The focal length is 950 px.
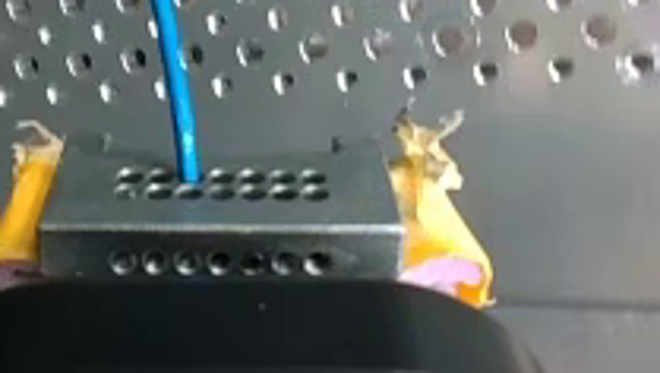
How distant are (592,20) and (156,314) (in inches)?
8.65

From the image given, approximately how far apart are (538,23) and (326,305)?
210 mm

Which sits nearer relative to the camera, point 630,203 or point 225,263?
point 225,263

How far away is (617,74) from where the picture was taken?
0.276 meters

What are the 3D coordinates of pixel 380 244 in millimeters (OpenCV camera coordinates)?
(6, 6, 107)

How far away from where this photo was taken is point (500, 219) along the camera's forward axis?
0.952 ft

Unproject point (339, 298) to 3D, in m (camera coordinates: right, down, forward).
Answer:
(0.001, 0.010, 0.088)

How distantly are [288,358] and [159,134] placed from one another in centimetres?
24.8

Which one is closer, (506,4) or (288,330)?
(288,330)

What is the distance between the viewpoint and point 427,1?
288mm

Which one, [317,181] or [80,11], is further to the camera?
[80,11]

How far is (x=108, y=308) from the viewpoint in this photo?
0.085 meters

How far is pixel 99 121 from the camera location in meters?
0.326

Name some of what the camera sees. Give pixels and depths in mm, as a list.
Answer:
- grey connector [216, 238]: 104 mm

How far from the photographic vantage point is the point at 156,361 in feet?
0.259

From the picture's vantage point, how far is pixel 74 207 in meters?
0.106

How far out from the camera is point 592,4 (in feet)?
0.905

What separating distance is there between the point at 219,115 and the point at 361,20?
2.17 inches
